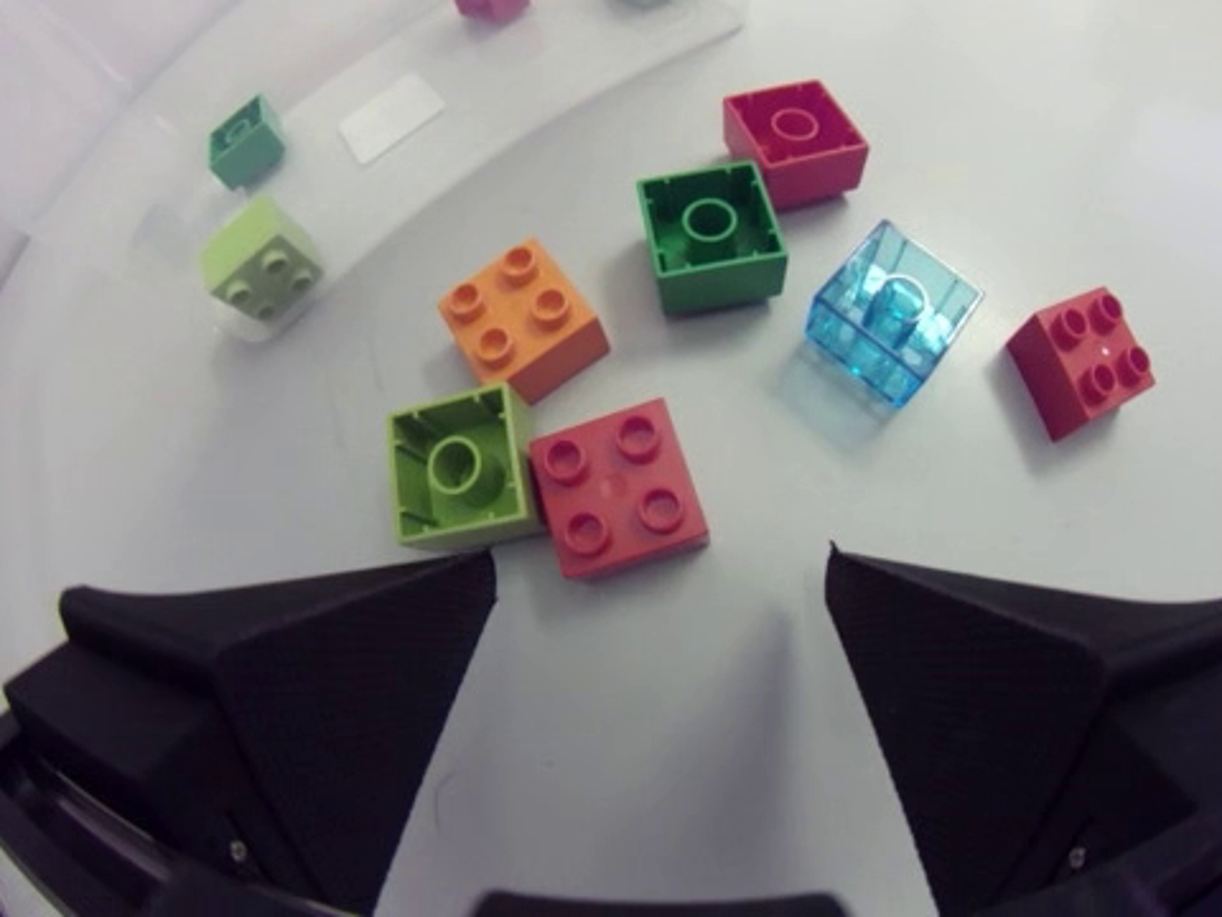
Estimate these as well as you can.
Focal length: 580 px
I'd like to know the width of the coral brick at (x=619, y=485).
About 31 mm
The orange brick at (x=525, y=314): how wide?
About 31 mm
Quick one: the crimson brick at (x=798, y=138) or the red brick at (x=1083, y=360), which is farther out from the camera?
The crimson brick
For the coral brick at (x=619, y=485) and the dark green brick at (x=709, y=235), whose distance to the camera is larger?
The dark green brick
